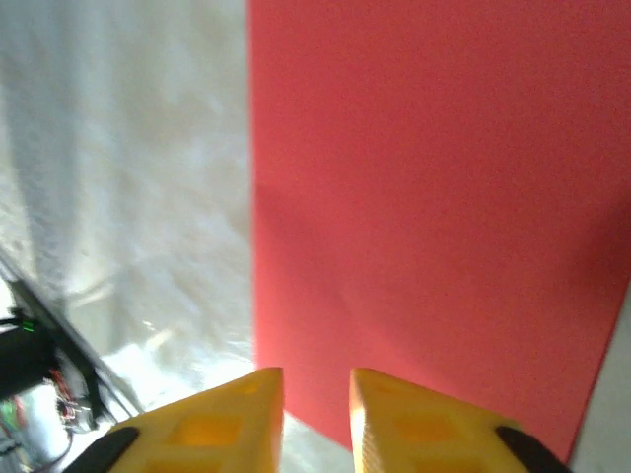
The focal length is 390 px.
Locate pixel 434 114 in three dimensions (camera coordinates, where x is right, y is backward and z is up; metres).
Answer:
(0.025, -0.082, 0.027)

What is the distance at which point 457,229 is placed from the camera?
0.280 ft

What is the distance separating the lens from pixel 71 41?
0.188 meters

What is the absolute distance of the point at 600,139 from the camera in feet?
0.213

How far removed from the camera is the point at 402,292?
99 millimetres

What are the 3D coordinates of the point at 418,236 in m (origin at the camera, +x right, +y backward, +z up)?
(0.024, -0.092, 0.001)

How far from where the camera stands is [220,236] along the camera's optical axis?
0.146m

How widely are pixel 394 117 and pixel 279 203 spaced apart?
0.152ft

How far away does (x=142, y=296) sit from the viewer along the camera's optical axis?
20.9 cm

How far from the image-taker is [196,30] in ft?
0.411

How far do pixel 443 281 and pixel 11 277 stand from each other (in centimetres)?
52.8

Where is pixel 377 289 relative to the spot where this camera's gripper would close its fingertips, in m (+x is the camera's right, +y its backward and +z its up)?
(0.016, -0.011, 0.022)

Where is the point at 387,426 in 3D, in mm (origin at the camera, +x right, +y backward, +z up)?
(12, -65, -31)

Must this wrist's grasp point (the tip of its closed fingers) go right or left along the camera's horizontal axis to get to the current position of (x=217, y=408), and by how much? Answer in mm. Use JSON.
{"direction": "left", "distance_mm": 19}

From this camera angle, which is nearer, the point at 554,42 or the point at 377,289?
the point at 554,42

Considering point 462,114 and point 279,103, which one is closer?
point 462,114

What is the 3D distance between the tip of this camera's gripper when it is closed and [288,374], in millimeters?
50

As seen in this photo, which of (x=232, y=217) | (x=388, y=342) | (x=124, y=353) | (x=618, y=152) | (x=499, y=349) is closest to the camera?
(x=618, y=152)

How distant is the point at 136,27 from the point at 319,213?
10.9 centimetres

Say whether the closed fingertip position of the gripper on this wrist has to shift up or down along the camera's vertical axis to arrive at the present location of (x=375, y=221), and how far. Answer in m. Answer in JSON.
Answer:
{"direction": "up", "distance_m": 0.040}

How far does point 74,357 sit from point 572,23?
1.251 ft

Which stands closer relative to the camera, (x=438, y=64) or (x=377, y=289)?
(x=438, y=64)

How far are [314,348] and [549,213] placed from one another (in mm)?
81

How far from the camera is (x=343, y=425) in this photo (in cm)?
12.6

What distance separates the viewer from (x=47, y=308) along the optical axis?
1.209 feet

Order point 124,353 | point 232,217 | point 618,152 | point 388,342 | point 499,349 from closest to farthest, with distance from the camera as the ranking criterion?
point 618,152, point 499,349, point 388,342, point 232,217, point 124,353

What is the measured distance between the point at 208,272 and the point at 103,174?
0.094 m
